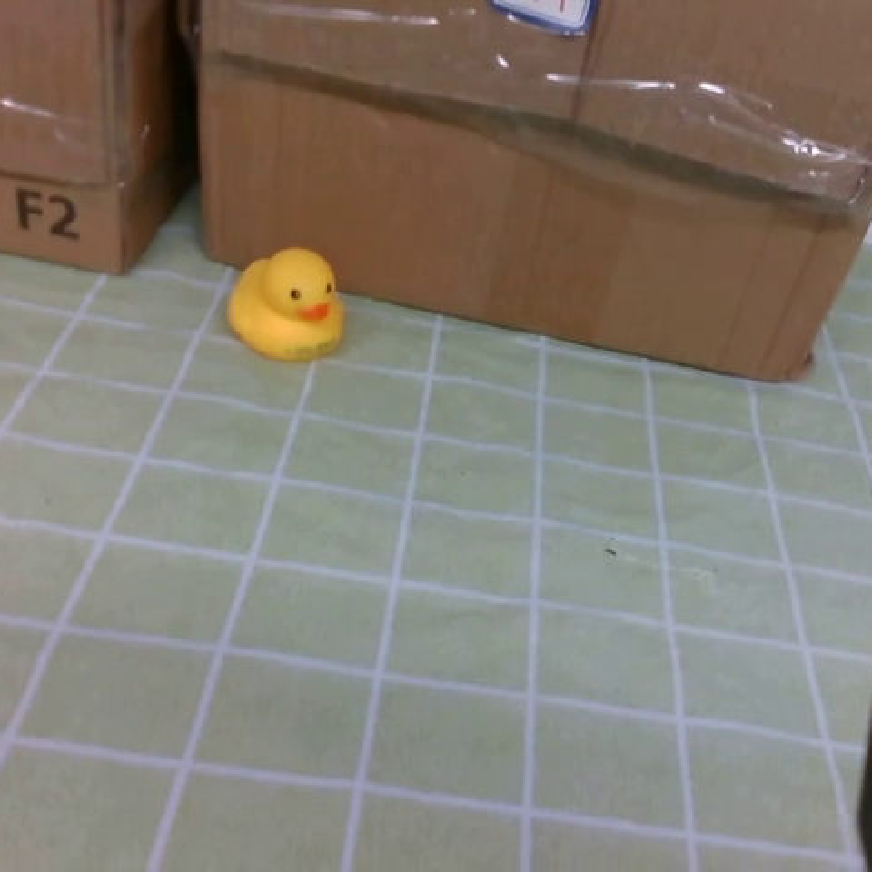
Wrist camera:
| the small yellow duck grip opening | 47 mm |
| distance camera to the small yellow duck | 435 mm |
